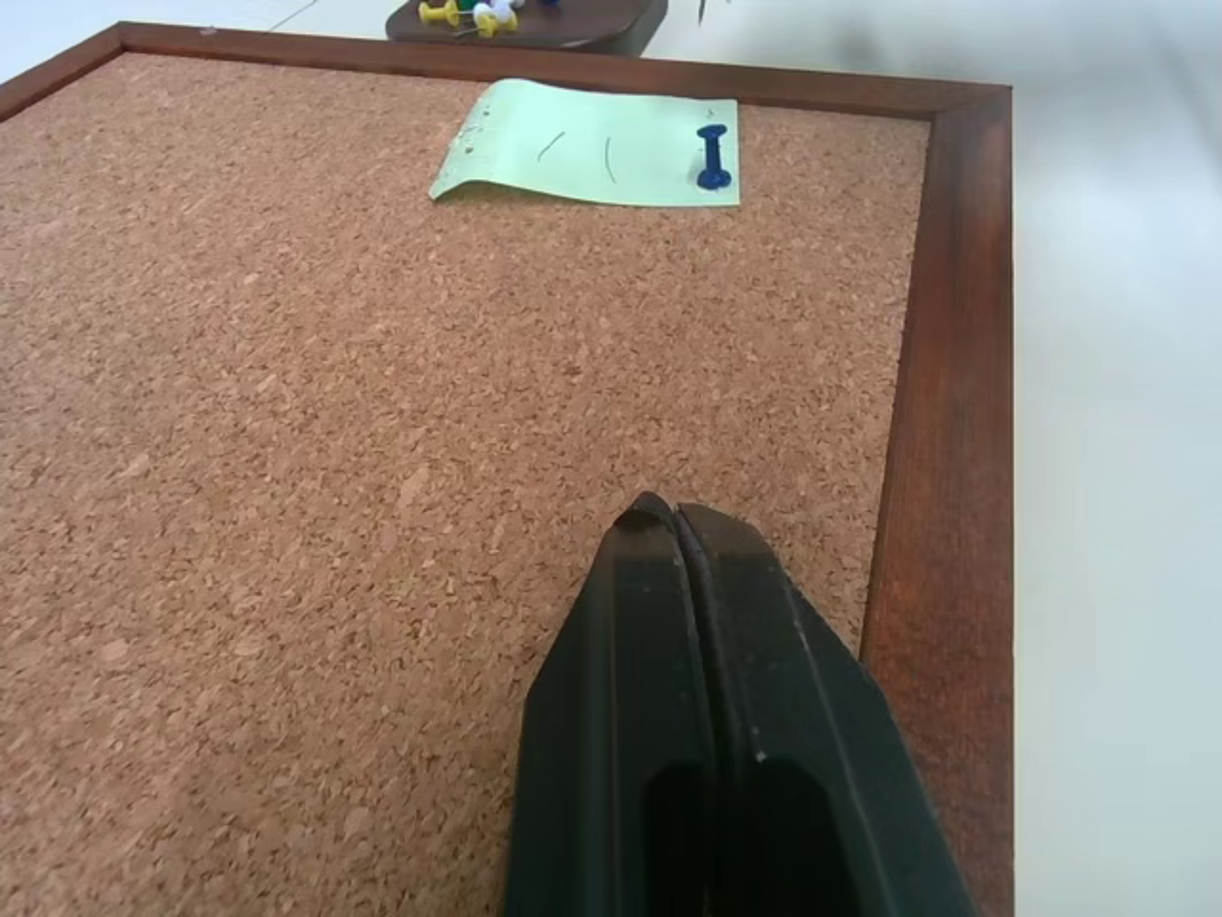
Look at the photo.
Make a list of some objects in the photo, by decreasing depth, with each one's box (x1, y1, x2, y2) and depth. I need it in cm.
green paper note: [430, 78, 739, 206], 18.5 cm
blue push pin: [697, 124, 731, 191], 17.2 cm
framed cork board: [0, 23, 1012, 915], 12.2 cm

